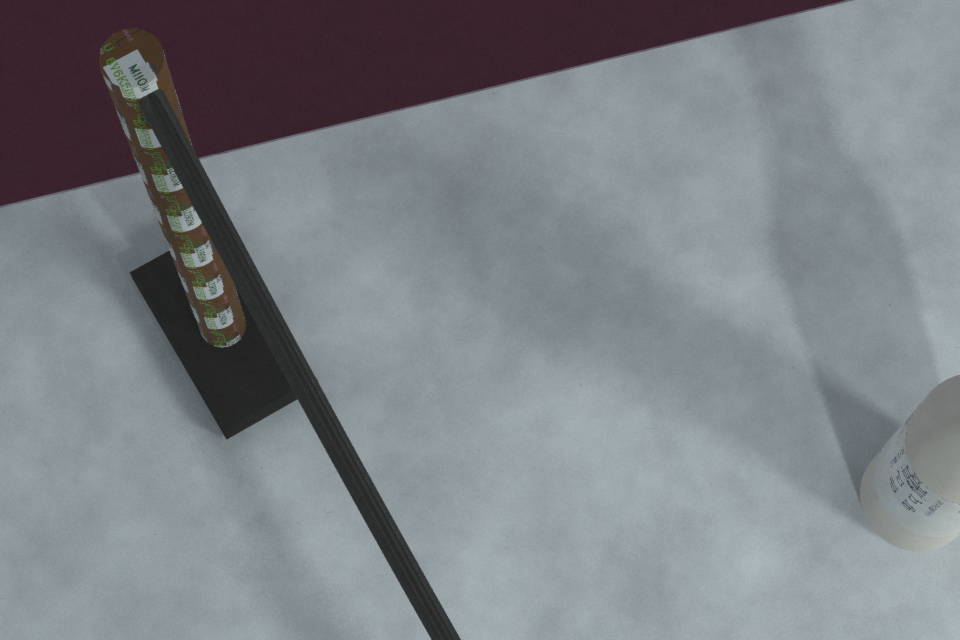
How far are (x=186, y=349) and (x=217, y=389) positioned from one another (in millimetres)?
28

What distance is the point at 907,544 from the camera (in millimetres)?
1087

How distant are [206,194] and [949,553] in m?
0.496

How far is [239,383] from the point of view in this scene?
43.50 inches

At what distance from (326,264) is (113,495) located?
0.564ft

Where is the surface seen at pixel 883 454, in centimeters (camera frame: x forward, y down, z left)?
(105.5, 6.9, -20.7)

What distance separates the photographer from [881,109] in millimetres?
1176

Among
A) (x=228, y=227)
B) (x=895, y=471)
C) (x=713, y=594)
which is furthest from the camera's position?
(x=713, y=594)

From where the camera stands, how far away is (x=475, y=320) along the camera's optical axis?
3.719ft

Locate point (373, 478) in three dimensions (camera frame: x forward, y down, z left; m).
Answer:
(1.106, 0.085, 0.057)

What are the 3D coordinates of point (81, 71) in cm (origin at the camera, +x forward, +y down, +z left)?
(159.4, -19.3, 30.9)

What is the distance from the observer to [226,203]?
1.152 meters

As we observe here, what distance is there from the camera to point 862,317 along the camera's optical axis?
1138mm

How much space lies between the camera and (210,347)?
1111 mm

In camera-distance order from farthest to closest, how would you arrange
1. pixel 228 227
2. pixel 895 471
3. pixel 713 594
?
pixel 713 594
pixel 895 471
pixel 228 227

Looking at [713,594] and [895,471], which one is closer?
[895,471]

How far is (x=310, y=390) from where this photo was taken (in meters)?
0.825

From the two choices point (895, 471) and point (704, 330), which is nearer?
point (895, 471)

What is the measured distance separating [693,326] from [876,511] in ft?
0.471

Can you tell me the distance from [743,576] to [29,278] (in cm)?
42.3

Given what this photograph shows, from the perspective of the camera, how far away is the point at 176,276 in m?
1.122

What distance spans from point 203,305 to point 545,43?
2.623ft
